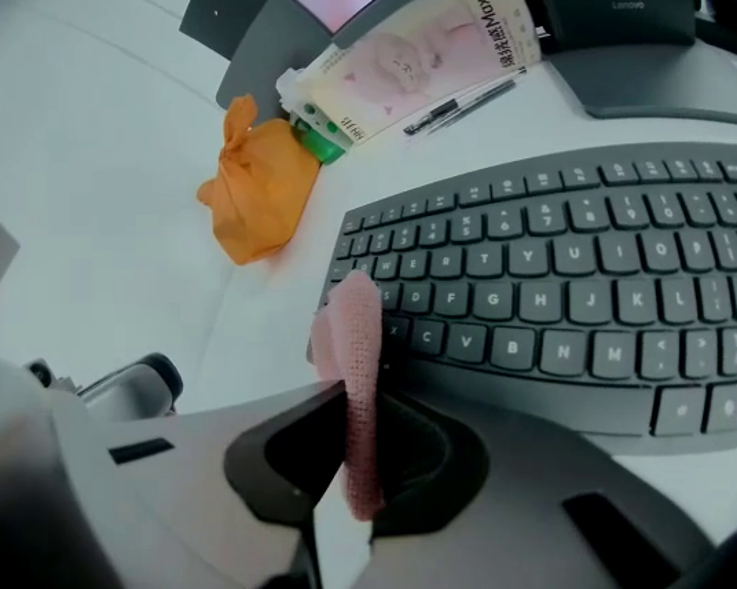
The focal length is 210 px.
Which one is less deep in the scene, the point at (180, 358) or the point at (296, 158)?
The point at (296, 158).

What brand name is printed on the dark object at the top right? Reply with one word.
Lenovo

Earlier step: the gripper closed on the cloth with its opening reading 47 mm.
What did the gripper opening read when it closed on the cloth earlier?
The gripper opening read 47 mm.

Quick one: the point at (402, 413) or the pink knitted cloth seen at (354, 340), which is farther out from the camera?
The pink knitted cloth seen at (354, 340).

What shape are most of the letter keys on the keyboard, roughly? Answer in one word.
Square

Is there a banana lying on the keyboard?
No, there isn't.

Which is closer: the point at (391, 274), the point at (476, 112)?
The point at (391, 274).

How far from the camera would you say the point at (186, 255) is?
17.4 inches.

